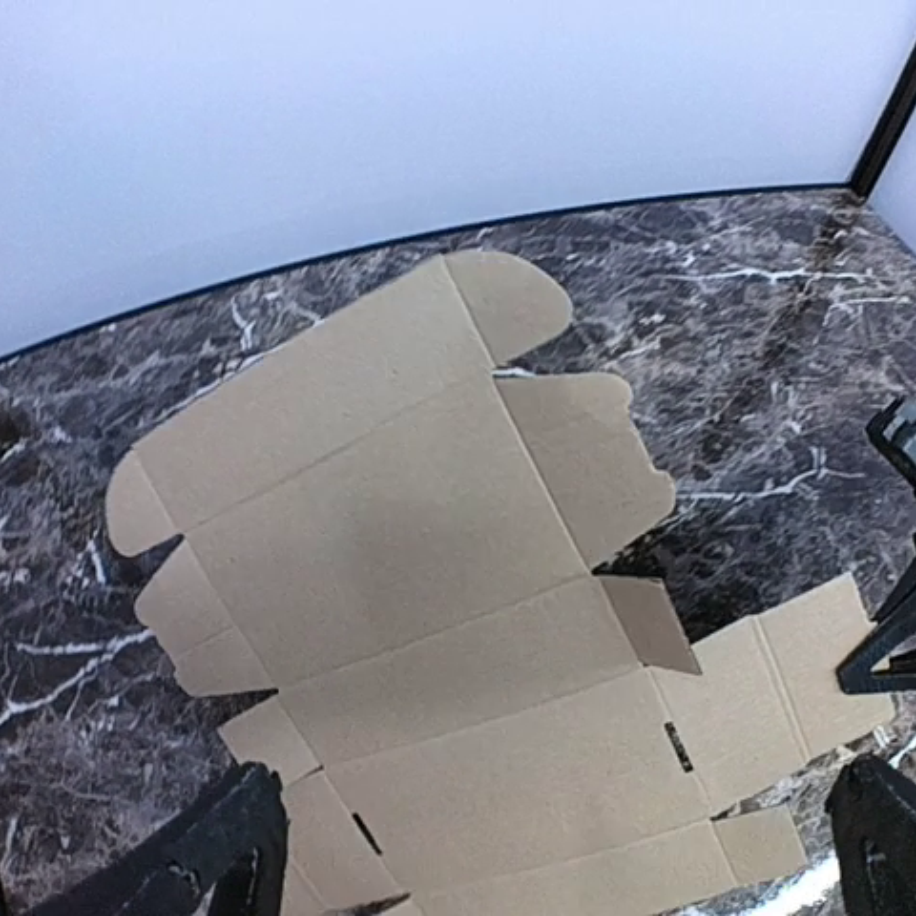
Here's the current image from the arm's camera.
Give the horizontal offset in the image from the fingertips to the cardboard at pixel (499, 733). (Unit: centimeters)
2.6 left
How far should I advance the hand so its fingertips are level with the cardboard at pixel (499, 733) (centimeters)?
13.3
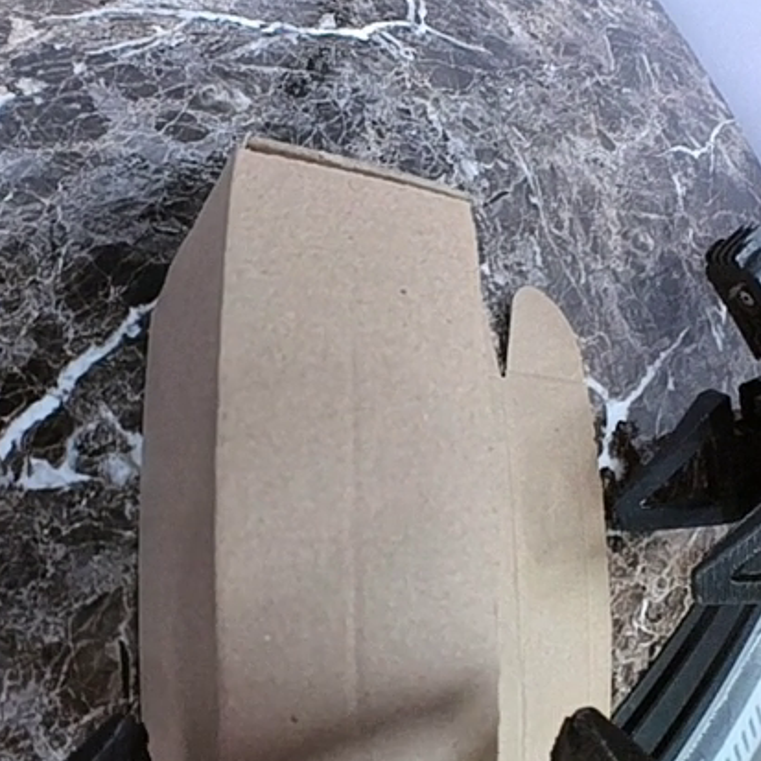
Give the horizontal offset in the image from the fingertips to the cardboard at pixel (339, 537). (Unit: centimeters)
0.4 left
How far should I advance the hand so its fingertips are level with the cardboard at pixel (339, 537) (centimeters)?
2.4
